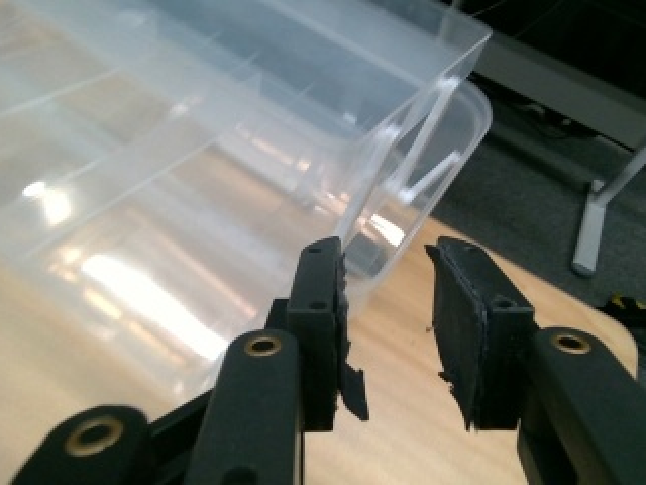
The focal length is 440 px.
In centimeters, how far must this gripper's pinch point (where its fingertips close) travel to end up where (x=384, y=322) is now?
23.7

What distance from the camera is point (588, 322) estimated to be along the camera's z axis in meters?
0.376

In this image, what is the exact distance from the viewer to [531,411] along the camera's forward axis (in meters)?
0.070

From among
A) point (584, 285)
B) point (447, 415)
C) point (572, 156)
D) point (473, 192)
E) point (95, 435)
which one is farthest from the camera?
point (572, 156)

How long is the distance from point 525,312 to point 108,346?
28.2cm

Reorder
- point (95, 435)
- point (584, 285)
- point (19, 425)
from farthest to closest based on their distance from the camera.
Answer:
point (584, 285), point (19, 425), point (95, 435)

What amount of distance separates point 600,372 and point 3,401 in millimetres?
307

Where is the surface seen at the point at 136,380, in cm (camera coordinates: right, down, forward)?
(-11.5, 8.6, 28.0)

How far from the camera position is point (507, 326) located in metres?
0.072

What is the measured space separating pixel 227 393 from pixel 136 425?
12 mm

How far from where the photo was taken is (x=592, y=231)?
55.41 inches

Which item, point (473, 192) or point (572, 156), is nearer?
point (473, 192)

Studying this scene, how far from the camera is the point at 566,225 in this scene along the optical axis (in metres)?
1.465

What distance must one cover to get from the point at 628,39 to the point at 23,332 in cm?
190.1

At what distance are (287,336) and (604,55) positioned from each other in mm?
1932

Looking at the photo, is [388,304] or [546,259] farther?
[546,259]

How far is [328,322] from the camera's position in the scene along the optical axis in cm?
7.6

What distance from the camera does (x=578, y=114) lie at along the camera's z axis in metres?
1.409

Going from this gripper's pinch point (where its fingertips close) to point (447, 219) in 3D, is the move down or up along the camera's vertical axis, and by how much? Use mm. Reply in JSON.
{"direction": "up", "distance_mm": 81}

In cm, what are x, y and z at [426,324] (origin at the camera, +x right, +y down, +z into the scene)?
(8.3, 6.5, 34.5)

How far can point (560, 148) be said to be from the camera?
5.737 ft

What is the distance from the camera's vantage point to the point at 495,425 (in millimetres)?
78

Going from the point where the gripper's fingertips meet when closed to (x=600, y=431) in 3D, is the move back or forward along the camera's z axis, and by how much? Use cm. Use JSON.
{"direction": "back", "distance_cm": 6.1}

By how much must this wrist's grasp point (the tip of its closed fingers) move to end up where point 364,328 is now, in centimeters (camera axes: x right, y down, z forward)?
(1.6, 5.9, 22.2)

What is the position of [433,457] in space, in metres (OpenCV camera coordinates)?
(0.072, 0.141, 0.282)

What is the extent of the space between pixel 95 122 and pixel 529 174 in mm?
1557
